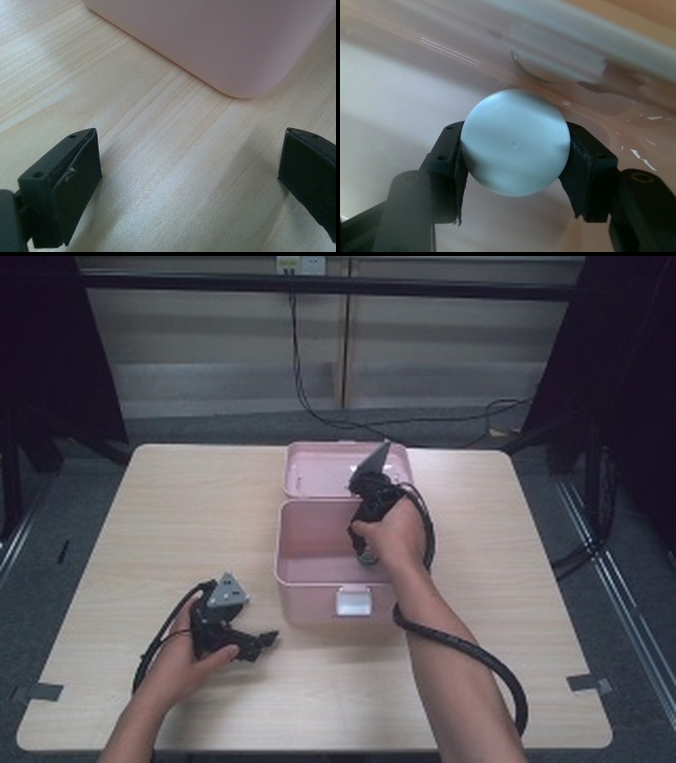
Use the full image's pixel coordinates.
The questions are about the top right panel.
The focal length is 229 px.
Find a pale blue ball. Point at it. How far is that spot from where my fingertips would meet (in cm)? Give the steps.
Where the fingertips would meet: at (508, 139), depth ≈ 11.2 cm
Pale blue ball: at (516, 142), depth ≈ 7.9 cm
Ahead = object depth − fingertip depth = 7.9 − 11.2 = -3.3 cm
Right of the fingertips ≈ 0.0 cm
Down from the fingertips ≈ -0.1 cm
Distance = √(ahead² + right² + down²) = √((-3.3)² + 0.0² + (-0.1)²) = 3.3 cm
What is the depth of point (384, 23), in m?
0.145
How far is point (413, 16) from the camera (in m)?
0.143
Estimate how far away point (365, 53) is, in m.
0.150
